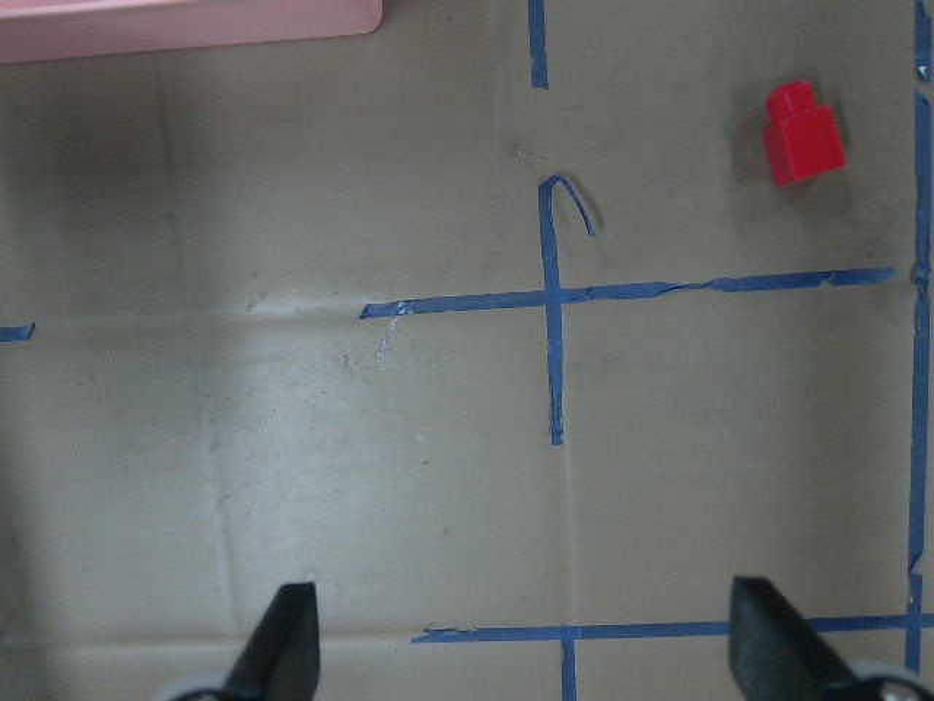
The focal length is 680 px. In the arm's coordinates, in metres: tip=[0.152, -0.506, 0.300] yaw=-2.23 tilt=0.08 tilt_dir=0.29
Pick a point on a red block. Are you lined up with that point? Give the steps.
Red block: pixel (803, 135)
Spot straight below the gripper: (518, 405)
Offset right in the picture ≈ 0.173 m
Offset up in the picture ≈ 0.164 m
Picture right, in the arm's axes = (cos(yaw), sin(yaw)) = (cos(-2.23), sin(-2.23)) = (-0.612, -0.790)
Picture up, in the arm's axes = (-sin(yaw), cos(yaw)) = (0.790, -0.612)
Move = offset right · picture right + offset up · picture up = 0.173 · (-0.612, -0.790) + 0.164 · (0.790, -0.612) = (0.024, -0.237) m
Goal = tip + move = (0.152, -0.506) + (0.024, -0.237) = (0.176, -0.743) m
Distance to move = √(0.024² + (-0.237)²) = 0.238 m
Lined up (within 0.02 m)? 0.238 ≥ 0.02, so no
